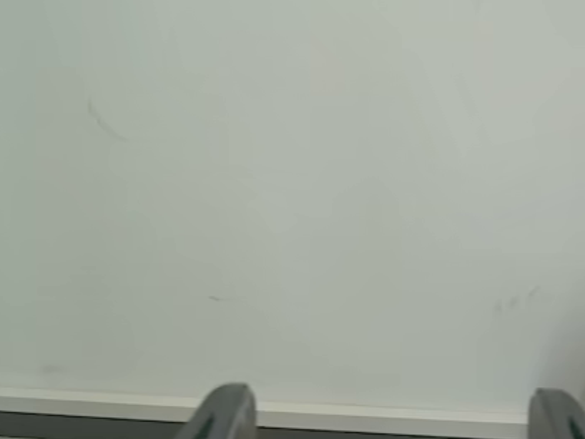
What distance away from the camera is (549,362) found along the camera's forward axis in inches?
25.02

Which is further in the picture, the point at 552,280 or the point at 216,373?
the point at 216,373

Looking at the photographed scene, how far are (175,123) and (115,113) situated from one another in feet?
0.17

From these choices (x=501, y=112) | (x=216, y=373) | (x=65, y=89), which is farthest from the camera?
(x=216, y=373)

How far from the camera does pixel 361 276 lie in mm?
648

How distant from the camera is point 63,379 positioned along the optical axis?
2.577 feet

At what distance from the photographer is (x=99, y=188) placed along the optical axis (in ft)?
2.21

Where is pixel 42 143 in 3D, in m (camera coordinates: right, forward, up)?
(-0.217, 0.671, 0.062)

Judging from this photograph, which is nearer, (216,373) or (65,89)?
(65,89)

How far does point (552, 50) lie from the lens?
0.53 metres

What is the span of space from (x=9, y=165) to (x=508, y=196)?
447mm

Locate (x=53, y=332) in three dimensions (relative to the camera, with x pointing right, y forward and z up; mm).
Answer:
(-250, 760, -120)

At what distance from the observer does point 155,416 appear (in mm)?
765

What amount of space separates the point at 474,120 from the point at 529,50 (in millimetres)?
66

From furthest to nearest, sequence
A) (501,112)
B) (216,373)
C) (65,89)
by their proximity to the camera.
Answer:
(216,373) > (65,89) > (501,112)

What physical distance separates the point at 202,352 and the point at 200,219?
15.0cm

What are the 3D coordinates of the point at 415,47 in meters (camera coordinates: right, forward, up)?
(0.094, 0.557, 0.129)

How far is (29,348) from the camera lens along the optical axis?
77.6 cm

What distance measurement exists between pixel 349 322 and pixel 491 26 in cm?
29.3

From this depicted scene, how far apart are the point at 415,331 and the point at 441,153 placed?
17.7cm

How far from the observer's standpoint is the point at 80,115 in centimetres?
65.0

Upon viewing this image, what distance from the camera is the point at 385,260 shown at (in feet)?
2.08
